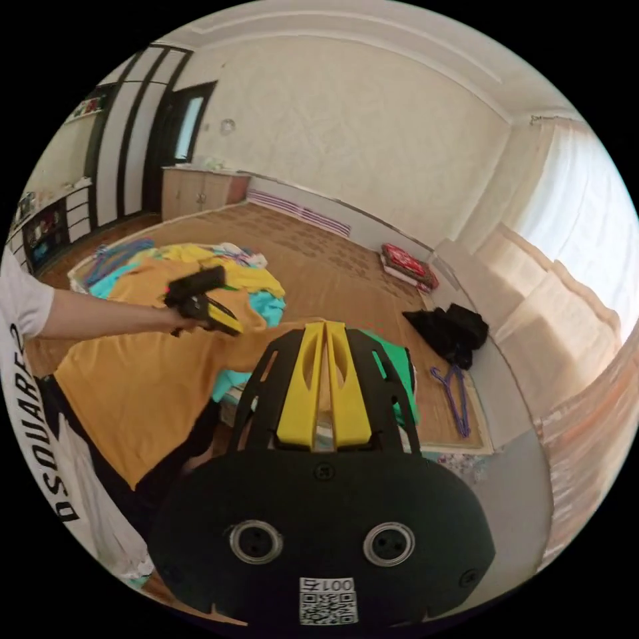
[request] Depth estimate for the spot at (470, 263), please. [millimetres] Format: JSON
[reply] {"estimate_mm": 1288}
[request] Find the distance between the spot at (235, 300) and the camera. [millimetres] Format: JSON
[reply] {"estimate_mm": 584}
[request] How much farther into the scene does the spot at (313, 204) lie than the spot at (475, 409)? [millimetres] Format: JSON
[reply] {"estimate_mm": 1083}
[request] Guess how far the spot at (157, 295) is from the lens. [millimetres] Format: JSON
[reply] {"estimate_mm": 477}
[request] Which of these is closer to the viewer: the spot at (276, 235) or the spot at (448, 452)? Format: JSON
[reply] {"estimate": "spot at (448, 452)"}
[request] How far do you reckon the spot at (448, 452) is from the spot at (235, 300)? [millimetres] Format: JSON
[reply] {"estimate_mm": 989}
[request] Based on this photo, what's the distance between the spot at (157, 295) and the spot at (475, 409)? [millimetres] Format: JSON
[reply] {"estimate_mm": 1500}
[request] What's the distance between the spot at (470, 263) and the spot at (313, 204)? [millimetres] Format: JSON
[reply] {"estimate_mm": 1693}
